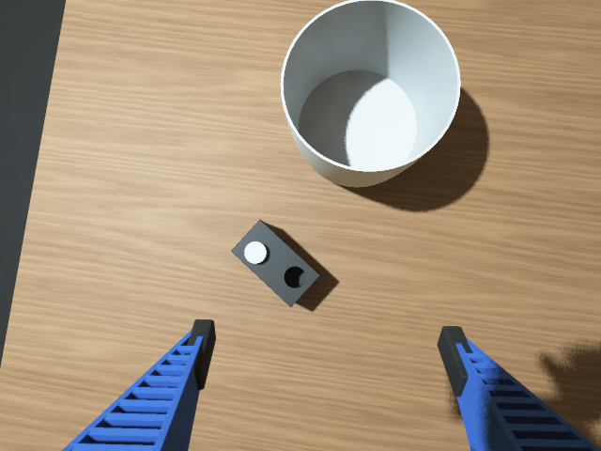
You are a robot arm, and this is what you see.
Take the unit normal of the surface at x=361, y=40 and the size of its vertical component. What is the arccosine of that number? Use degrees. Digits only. 87
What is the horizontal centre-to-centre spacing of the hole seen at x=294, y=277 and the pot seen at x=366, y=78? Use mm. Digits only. 167
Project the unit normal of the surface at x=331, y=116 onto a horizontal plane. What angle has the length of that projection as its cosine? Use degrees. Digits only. 90
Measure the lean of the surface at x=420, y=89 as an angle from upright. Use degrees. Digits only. 5
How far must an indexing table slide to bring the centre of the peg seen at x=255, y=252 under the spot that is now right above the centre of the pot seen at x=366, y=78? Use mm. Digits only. 165
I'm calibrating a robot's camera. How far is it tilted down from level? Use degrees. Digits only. 85
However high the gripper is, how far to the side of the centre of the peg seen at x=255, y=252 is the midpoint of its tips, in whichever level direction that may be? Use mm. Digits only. 68
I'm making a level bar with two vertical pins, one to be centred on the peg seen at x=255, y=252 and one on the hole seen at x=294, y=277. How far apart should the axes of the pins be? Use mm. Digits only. 43
